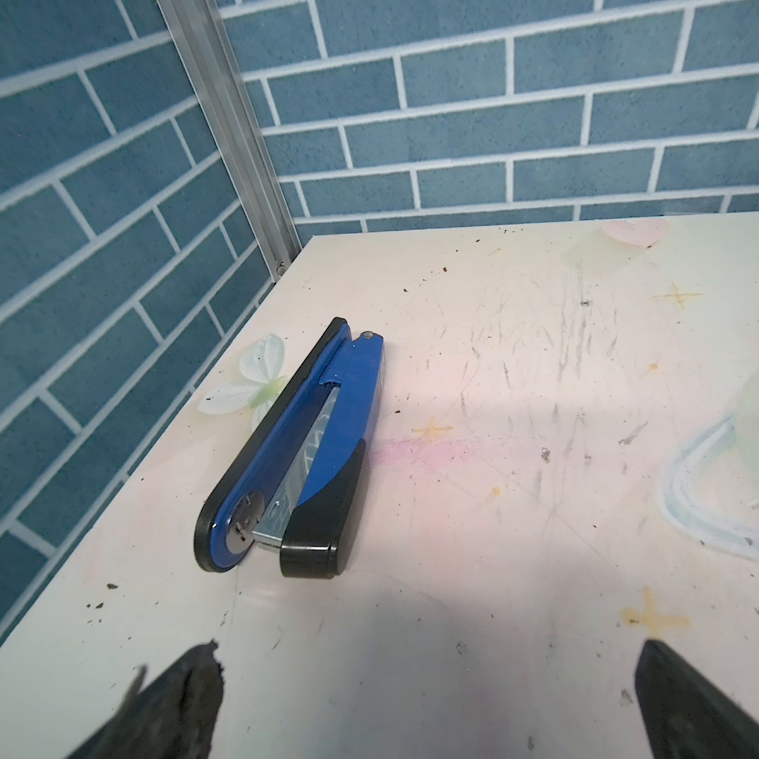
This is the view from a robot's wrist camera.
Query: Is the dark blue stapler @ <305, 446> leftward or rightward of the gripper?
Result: left
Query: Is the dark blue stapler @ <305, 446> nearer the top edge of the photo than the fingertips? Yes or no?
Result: Yes.
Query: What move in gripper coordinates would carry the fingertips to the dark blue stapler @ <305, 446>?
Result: Left 2.6 in, down 1.4 in, forward 5.4 in.
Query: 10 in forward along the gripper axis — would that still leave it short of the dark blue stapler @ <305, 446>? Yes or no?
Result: No.
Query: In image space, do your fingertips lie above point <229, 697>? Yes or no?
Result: Yes.
